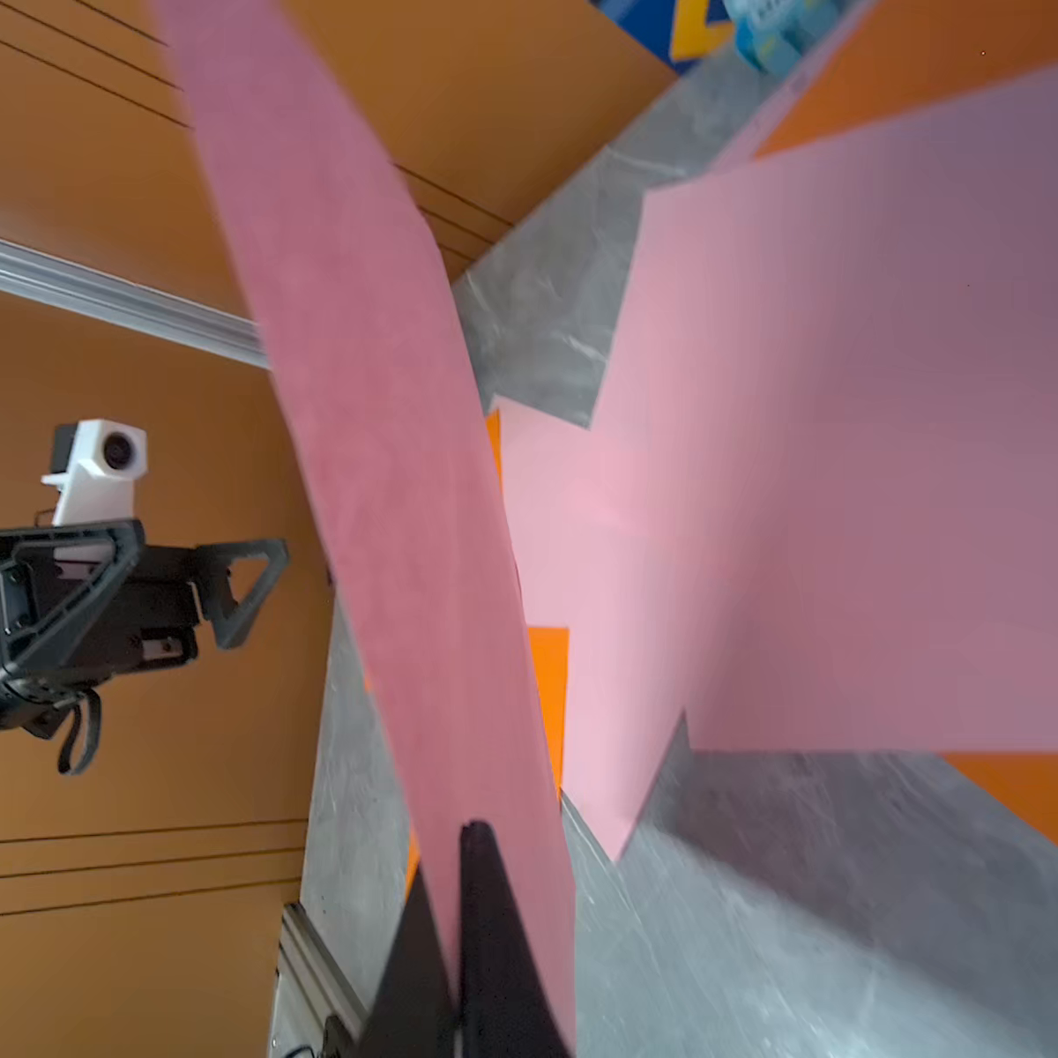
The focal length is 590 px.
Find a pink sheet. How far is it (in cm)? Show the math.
Location: (921, 475)
Opposite edges: (895, 120), (990, 750)
Size in pixels = sqrt((990 - 895)**2 + (750 - 120)**2) = 637 px
Real size ~ 26.2 cm
Distance = focal length * real size / size in pixels = 590 * 26.2 / 637 = 24.3 cm
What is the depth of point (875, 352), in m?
0.270
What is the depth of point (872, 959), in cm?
23.5
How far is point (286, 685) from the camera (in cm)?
85.7
